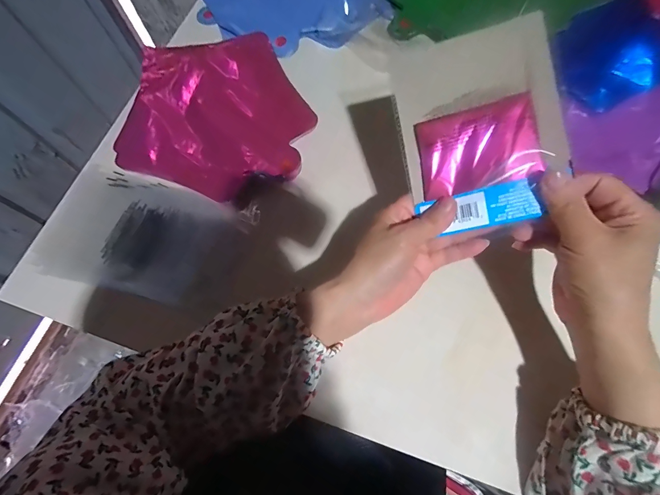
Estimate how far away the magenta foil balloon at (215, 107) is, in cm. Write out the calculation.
Edge pixels: (125, 120), (317, 120)
Actual size ≈ 23.8 cm
Apparent size = 317 − 125 = 192 px
Focal length ≈ 330 px
Depth = focal length × actual size / apparent size = 330 × 23.8 / 192 = 40.9 cm
